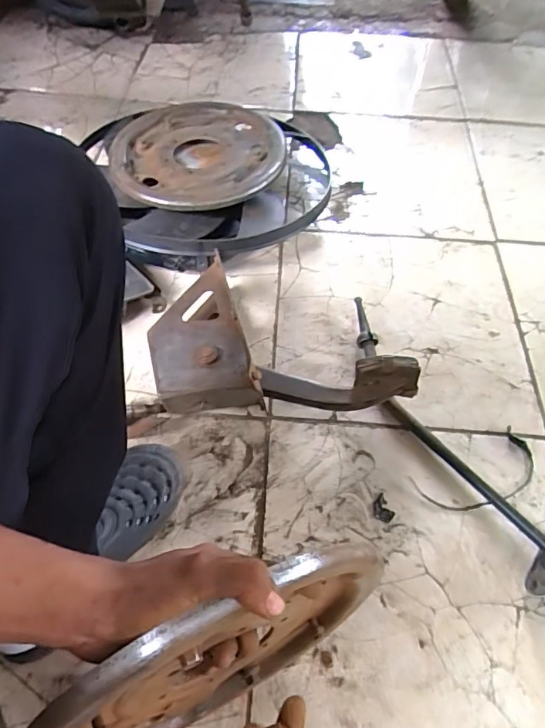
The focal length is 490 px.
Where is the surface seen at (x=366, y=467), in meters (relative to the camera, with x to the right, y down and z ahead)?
(0.125, 0.139, 0.655)

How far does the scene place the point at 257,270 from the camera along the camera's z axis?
0.84 m

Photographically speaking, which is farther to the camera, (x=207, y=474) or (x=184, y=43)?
(x=184, y=43)

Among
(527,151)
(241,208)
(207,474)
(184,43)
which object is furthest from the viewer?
(184,43)

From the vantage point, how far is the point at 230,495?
0.64m

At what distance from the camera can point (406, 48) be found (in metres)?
1.13

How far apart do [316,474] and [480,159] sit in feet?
2.27

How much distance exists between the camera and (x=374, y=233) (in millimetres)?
884

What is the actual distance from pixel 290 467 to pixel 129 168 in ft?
1.79

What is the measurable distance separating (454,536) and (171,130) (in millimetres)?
782

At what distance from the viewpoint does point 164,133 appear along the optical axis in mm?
859

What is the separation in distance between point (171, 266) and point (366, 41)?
0.77 meters

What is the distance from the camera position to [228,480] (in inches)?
25.65

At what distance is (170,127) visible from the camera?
86.2 centimetres

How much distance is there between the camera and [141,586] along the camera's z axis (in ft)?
0.93

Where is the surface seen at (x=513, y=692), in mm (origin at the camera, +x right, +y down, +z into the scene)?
(256, 349, 520)

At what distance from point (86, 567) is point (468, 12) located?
4.569 ft

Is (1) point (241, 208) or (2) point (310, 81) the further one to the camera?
(2) point (310, 81)

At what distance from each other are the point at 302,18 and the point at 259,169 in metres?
0.68

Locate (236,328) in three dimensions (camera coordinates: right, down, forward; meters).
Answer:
(-0.050, -0.049, 0.682)

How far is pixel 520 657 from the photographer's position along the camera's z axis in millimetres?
540

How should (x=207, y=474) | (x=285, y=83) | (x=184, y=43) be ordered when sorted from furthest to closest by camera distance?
1. (x=184, y=43)
2. (x=285, y=83)
3. (x=207, y=474)

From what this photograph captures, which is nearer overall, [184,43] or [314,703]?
[314,703]
